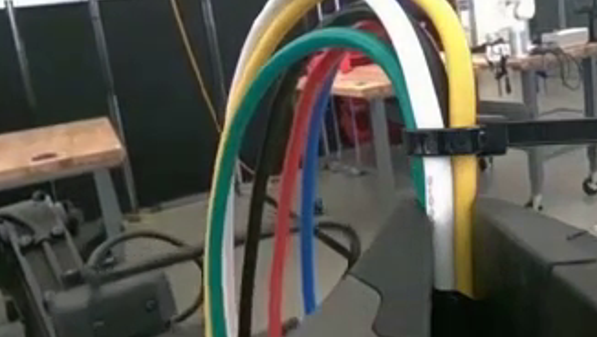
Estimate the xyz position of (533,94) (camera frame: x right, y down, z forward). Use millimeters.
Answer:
(1405, -439, 3362)

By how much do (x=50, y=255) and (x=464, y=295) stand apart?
0.477 metres

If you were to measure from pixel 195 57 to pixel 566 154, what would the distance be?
3077 mm

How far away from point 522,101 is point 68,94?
123.01 inches

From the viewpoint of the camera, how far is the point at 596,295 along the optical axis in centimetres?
5.1

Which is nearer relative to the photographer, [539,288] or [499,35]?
[539,288]

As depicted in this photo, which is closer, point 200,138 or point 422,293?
point 422,293

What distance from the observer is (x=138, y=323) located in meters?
0.346

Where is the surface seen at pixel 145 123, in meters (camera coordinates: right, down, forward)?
(-1.138, -0.349, 4.660)

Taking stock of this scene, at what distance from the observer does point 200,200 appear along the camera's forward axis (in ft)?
16.172

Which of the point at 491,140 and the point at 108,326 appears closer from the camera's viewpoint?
the point at 491,140

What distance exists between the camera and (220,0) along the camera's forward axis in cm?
486.1

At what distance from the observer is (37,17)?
4307 millimetres

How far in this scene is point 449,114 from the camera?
95mm

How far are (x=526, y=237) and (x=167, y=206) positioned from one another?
4.862m

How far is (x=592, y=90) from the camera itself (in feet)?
11.716

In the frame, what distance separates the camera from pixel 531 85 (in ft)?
10.971
